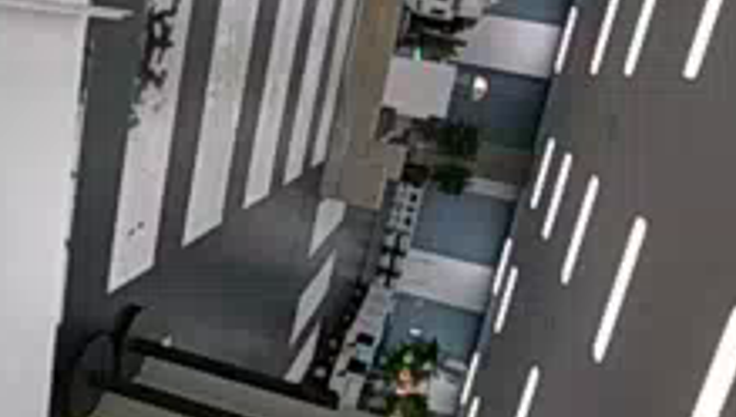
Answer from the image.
Which is nearer in depth, the point at (x=139, y=166) or the point at (x=455, y=237)?
Answer: The point at (x=139, y=166).
i need the depth for the point at (x=536, y=18)
Report lengths in meters. Roughly is fine.
Answer: 14.9 m.
What depth would a depth sensor at the camera report for the point at (x=448, y=294), in meters? Roughly is fine.
Answer: 15.4 m.
How far does the camera sit from the point at (x=310, y=75), in meters? Roughly is fine.
Answer: 5.2 m.
Depth estimate for the point at (x=240, y=146), please. Report lengths in meters. Roughly is fine.
Answer: 3.8 m.
quick q: the point at (x=499, y=21) under 37 m from the cam? Reply YES or NO.
Answer: YES.
